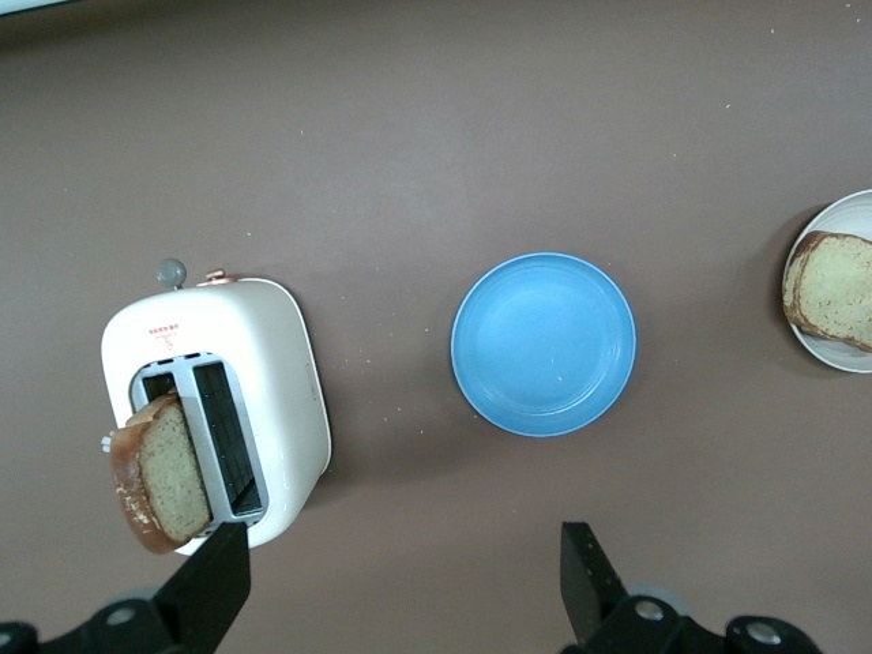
Operator: Tell me the horizontal and vertical moves to align the end effector with the blue plate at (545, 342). No need to be exact.
Robot: 13 cm right, then 1 cm up.
Operator: After a 10 cm push forward along its pointing axis, is the end effector still shy of the toaster? (yes/no)
Robot: Yes.
Operator: Along the tool's pointing axis, how far past the tip is the blue plate? No need to be exact.
Robot: 42 cm.
